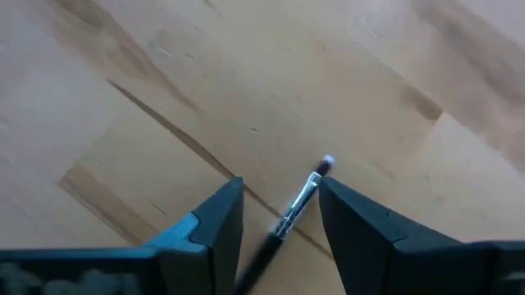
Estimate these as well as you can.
Operator: From the wrist camera view, how far is the thin brush handle @ <272, 244> from the fingertips?
[A] 2.3 centimetres [B] 3.6 centimetres
Robot: A
